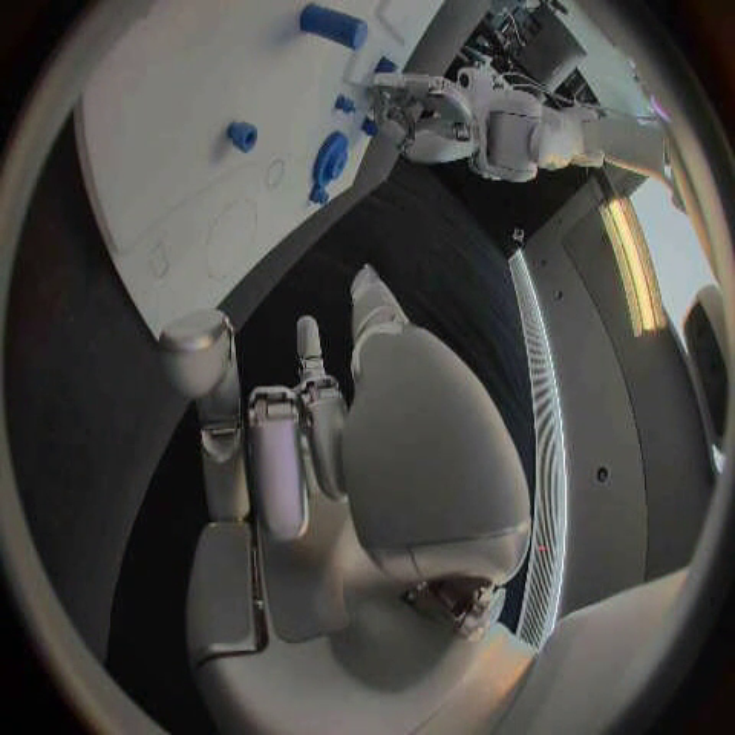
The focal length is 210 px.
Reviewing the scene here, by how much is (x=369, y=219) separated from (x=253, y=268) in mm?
1044

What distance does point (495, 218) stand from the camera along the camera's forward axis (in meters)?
2.057

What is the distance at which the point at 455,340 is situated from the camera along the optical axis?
1.006 m

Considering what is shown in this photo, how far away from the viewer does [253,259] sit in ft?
0.654

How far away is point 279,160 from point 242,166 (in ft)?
0.150

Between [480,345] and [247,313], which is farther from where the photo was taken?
[480,345]

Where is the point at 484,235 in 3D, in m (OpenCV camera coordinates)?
(1.480, -1.267, 2.023)

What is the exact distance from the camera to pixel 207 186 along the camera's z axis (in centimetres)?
9.1

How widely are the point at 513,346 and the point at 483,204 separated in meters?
1.740

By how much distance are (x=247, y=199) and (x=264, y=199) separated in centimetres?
2.6

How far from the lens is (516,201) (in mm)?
1868

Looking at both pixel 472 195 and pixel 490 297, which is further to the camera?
pixel 472 195

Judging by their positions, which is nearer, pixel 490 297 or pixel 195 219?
pixel 195 219

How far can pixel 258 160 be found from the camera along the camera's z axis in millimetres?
118

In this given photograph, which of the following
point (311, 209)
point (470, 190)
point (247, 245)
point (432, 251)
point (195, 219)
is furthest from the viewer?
point (470, 190)

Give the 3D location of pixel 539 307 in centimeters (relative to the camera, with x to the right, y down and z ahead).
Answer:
(168.9, -45.3, 148.7)

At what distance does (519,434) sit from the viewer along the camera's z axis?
1006 millimetres

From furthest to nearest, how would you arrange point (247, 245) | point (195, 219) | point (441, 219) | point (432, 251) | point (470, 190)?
1. point (470, 190)
2. point (441, 219)
3. point (432, 251)
4. point (247, 245)
5. point (195, 219)

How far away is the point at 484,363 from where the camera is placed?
1.057 m

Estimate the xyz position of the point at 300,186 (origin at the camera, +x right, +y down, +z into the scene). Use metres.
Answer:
(-0.071, -0.170, 0.201)

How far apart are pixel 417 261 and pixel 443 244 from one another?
45.0cm

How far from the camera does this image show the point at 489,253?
1.821 metres

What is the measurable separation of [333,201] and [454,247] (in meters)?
1.436
